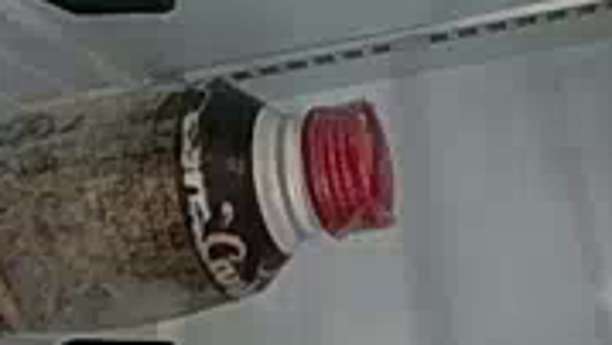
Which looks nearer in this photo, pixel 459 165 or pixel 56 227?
pixel 56 227

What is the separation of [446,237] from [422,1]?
0.113 m

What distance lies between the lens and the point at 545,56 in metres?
0.356

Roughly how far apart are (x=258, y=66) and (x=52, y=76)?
3.68 inches

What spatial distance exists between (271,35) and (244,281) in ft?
0.521

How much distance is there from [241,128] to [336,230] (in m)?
0.038

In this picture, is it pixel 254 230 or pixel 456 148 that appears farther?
pixel 456 148

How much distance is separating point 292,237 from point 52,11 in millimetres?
156

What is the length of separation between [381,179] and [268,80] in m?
0.177

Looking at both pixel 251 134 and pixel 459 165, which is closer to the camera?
pixel 251 134

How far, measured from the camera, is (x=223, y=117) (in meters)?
0.207

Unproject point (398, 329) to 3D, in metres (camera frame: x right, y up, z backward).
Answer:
(0.045, -0.075, -0.353)

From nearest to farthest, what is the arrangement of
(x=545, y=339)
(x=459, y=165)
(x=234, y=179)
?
(x=234, y=179) < (x=545, y=339) < (x=459, y=165)

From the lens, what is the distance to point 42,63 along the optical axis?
1.017 ft

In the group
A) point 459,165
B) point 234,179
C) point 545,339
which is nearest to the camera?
point 234,179

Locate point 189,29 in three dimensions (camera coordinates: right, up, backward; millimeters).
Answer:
(-48, 62, -332)

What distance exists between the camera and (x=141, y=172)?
8.00 inches

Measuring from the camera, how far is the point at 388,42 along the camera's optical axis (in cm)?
35.1

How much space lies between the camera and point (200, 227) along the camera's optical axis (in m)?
0.200

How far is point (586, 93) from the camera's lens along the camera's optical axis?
0.347 meters

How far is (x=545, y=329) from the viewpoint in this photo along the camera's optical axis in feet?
1.086

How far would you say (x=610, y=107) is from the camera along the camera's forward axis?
1.123 ft

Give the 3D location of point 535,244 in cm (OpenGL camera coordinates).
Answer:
(10.9, -3.4, -34.1)
